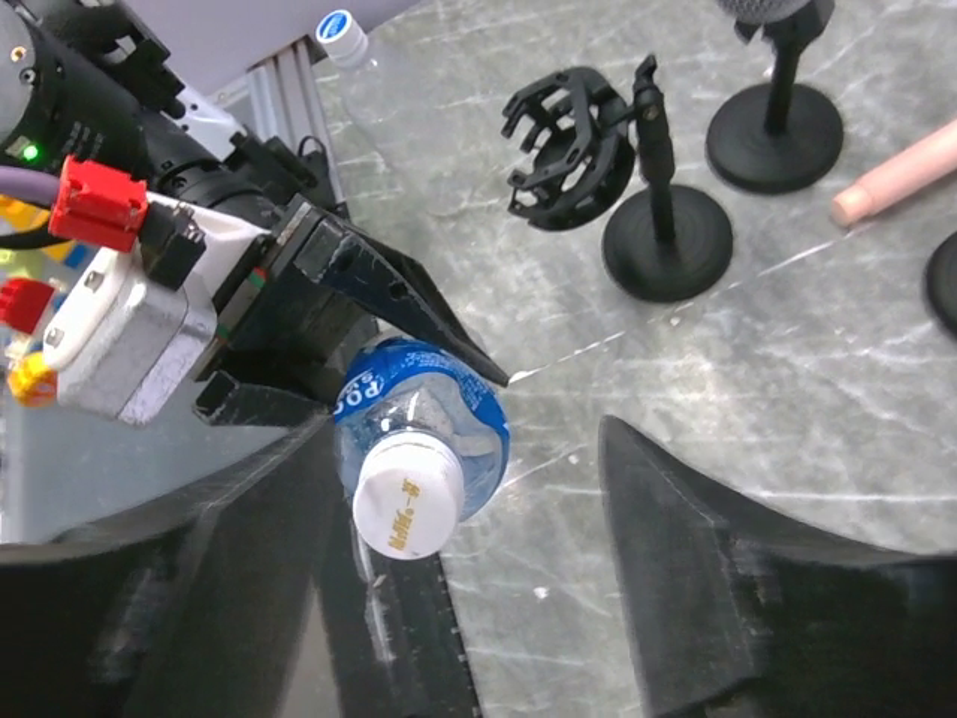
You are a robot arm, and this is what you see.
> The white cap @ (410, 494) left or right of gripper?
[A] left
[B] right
A
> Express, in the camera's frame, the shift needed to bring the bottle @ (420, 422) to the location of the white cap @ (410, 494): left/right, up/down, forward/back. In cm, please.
Left by 0.0 centimeters, then down by 1.7 centimeters, then back by 2.4 centimeters.
